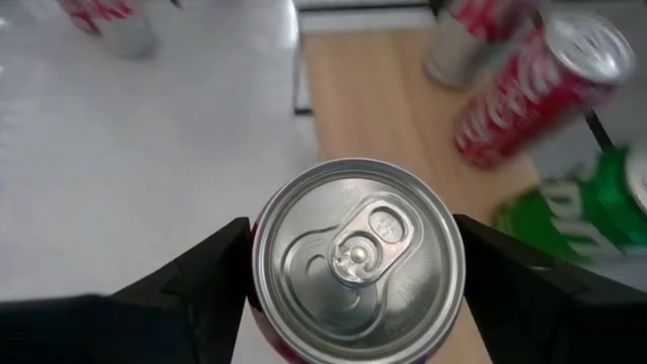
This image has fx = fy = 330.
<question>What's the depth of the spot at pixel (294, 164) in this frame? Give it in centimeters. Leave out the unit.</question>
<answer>45.8</answer>
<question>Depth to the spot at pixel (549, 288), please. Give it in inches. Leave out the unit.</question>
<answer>2.5</answer>
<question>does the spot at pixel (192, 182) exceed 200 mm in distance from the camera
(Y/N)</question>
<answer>Y.</answer>
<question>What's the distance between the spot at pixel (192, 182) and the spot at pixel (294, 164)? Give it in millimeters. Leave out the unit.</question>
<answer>138</answer>
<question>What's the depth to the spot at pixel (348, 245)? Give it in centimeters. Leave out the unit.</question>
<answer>8.5</answer>
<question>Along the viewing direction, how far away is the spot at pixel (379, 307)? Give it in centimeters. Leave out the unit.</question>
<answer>8.0</answer>
